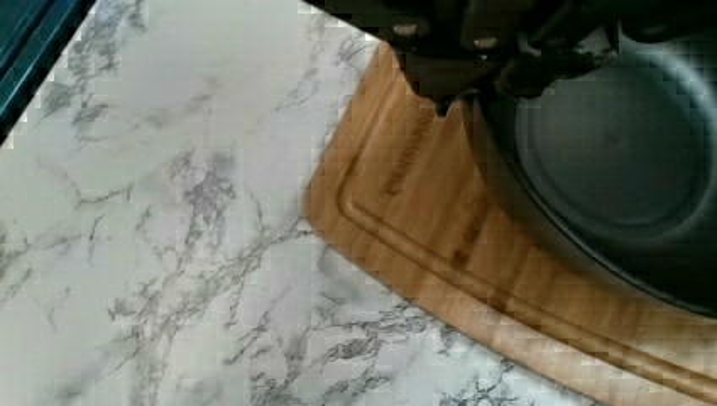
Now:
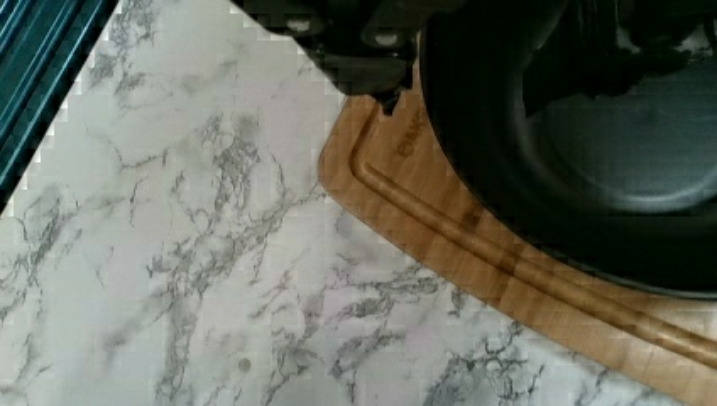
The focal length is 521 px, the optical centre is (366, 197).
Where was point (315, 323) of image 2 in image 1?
[298, 367]
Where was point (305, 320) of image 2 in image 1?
[287, 364]
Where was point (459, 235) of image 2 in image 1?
[449, 274]
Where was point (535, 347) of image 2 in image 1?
[523, 384]
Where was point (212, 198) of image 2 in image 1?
[182, 236]
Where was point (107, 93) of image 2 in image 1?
[63, 124]
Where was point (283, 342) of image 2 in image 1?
[263, 388]
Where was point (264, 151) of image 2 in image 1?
[240, 187]
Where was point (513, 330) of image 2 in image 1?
[503, 368]
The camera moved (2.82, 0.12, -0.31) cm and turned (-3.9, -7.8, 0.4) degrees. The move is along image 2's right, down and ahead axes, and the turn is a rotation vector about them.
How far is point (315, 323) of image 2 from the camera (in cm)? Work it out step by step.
Same point in image 1: (298, 367)
Lens distortion: small
Corrected for the turn = (298, 367) rotated by (3.9, 7.8, -0.4) degrees = (371, 328)
Shift in x = 371 - 315 = 56 px
Pixels from centre = 371 - 366 = 5 px
Depth = (focal length * move right - pixels from centre * move ahead) / shift = (521 * 2.82 - 5 * (-0.31)) / 56 = (1469.22 - (-1.55)) / 56 = 1470.77 / 56 = 26.3 cm
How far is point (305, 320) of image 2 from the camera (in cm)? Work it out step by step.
Same point in image 1: (287, 364)
Lens distortion: small
Corrected for the turn = (287, 364) rotated by (3.9, 7.8, -0.4) degrees = (360, 324)
Shift in x = 360 - 305 = 55 px
Pixels from centre = 360 - 366 = -6 px
Depth = (focal length * move right - pixels from centre * move ahead) / shift = (521 * 2.82 - (-6) * (-0.31)) / 55 = (1469.22 - 1.86) / 55 = 1467.36 / 55 = 26.7 cm
